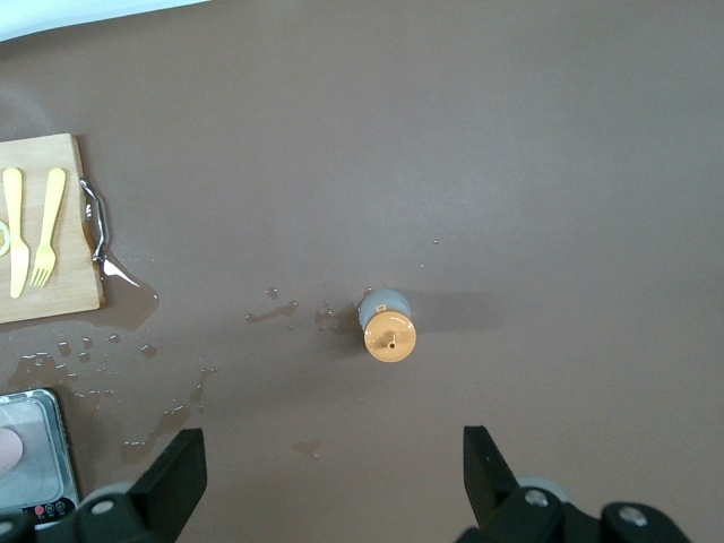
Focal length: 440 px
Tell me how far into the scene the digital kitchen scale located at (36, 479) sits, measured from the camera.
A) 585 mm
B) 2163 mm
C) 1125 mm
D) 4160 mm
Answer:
A)
